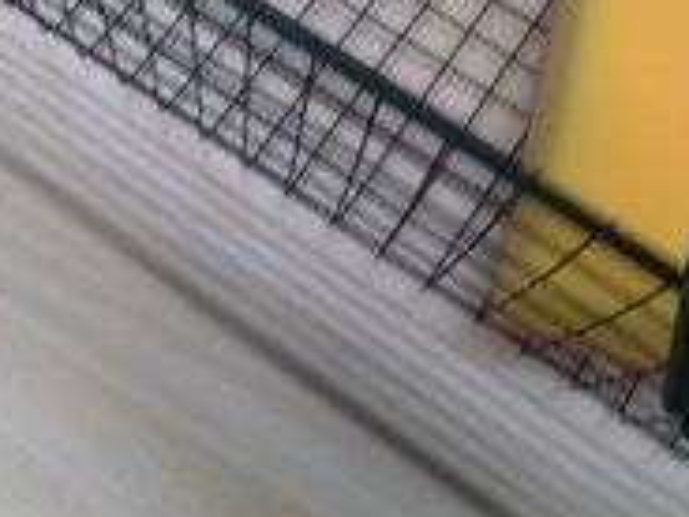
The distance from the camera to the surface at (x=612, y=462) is 194 mm.
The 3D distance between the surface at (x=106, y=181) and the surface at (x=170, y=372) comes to 50 mm.
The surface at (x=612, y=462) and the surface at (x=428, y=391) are 43 mm apart.
